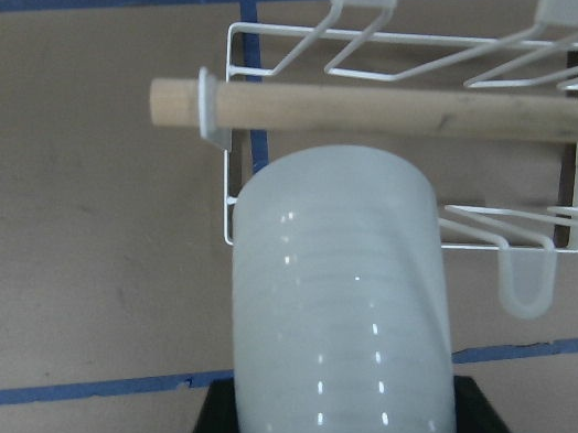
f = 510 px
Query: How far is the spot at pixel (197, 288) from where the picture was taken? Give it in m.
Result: approx. 0.323 m
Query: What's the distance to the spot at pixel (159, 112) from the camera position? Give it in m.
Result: approx. 0.151 m
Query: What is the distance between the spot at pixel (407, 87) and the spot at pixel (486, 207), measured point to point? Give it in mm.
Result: approx. 93 mm
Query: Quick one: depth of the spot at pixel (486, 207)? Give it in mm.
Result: approx. 327 mm
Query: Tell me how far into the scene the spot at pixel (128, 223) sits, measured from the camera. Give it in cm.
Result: approx. 31.7 cm
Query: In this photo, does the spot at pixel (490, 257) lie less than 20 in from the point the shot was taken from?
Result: yes
